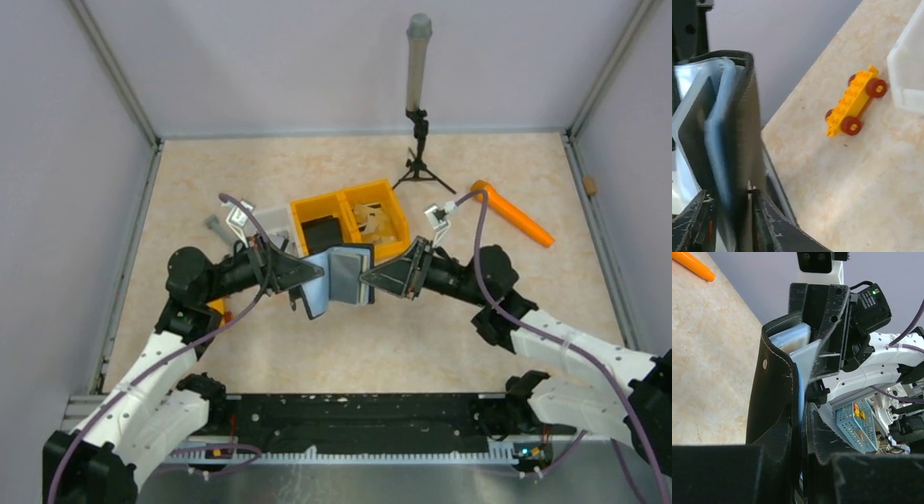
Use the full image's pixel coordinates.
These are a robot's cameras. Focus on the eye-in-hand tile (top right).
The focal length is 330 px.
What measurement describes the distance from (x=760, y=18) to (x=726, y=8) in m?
0.073

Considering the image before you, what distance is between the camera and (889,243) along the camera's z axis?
375mm

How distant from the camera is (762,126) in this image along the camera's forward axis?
788mm

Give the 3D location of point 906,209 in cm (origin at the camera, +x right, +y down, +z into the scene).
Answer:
(11.7, 9.3, 38.3)

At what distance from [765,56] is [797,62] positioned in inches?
2.90

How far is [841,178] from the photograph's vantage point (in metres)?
0.484

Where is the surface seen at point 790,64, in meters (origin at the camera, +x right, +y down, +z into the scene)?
(-0.019, -0.137, 0.762)

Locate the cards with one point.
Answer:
(701, 125)

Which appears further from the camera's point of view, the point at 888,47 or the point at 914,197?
the point at 888,47

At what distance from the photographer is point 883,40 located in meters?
0.573

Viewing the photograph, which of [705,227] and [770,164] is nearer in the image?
[705,227]

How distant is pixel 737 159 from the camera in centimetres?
13.0

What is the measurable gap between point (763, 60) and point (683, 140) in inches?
25.15

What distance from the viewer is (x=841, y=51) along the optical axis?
2.156 ft

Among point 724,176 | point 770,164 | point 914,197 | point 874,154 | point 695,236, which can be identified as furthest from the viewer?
point 770,164

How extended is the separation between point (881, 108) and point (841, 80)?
134 mm

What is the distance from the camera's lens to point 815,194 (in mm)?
505

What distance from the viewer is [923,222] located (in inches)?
14.18
